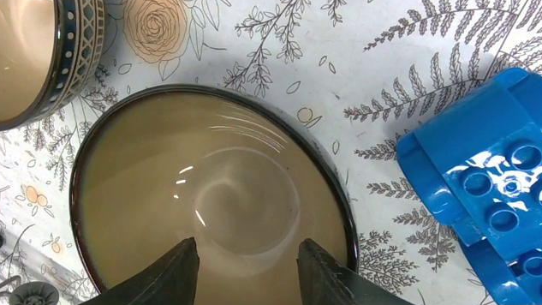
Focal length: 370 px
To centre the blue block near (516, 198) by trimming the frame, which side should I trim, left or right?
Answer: Left
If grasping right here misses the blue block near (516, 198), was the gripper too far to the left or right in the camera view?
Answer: Left
